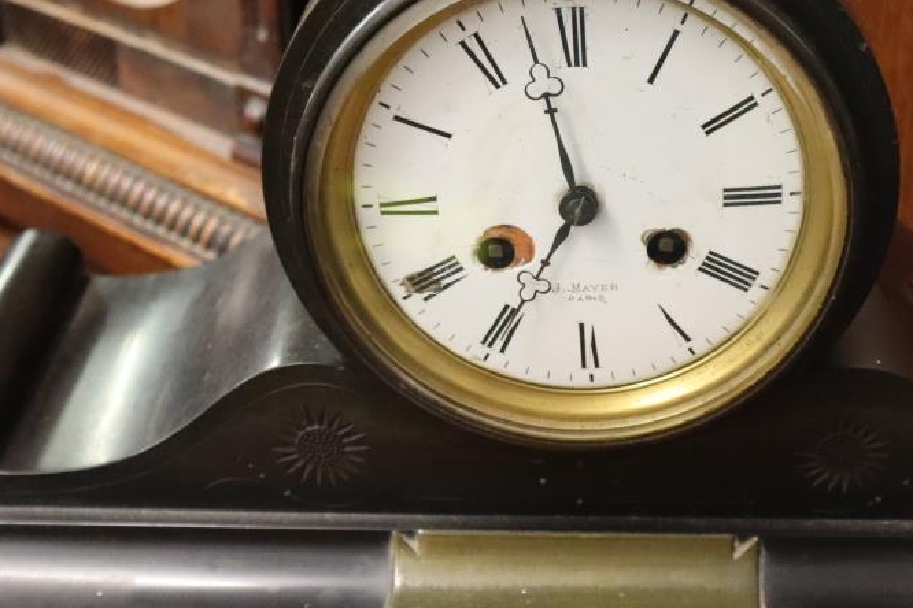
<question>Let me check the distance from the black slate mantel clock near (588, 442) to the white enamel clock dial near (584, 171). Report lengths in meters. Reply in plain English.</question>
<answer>I get 0.075 meters.</answer>
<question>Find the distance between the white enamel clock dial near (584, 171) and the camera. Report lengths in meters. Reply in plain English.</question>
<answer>Around 0.703 meters.</answer>
